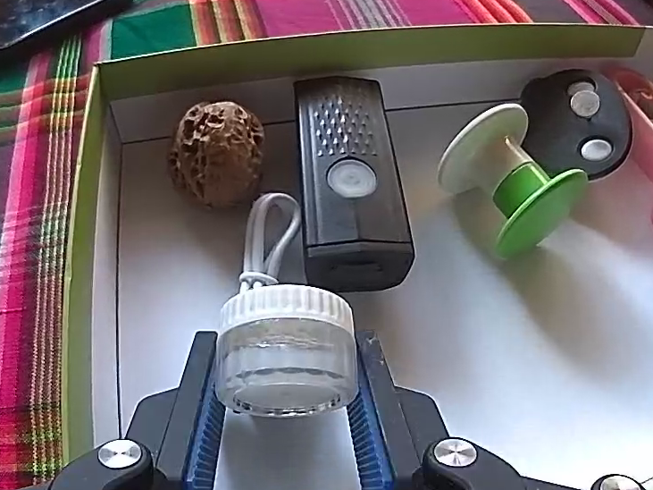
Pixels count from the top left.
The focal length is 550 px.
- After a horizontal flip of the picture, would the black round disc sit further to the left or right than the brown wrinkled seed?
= left
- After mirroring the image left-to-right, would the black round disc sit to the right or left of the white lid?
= left
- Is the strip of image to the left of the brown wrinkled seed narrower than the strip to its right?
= yes
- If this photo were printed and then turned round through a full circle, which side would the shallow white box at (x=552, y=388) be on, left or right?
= right
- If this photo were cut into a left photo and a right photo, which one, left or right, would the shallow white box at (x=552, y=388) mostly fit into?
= right
